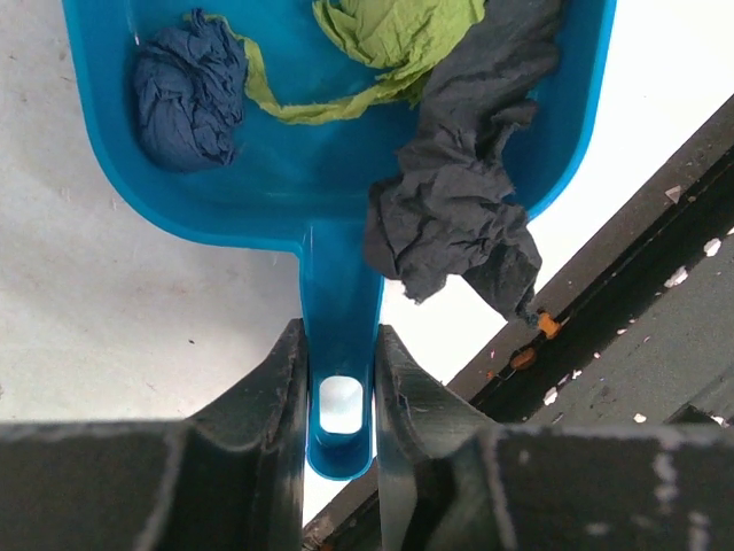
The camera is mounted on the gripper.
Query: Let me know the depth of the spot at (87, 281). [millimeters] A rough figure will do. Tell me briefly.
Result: The spot at (87, 281) sits about 144 mm away.
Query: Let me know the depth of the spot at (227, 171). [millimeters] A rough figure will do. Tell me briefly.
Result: The spot at (227, 171) sits about 128 mm away.
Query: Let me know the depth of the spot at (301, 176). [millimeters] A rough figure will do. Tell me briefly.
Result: The spot at (301, 176) sits about 132 mm away.
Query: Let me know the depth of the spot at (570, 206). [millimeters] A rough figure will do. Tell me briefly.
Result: The spot at (570, 206) sits about 147 mm away.
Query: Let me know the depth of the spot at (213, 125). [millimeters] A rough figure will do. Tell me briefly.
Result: The spot at (213, 125) sits about 115 mm away.
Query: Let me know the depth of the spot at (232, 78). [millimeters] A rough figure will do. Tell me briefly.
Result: The spot at (232, 78) sits about 115 mm away.
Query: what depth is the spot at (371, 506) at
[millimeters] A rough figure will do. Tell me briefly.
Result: Close to 184 mm.
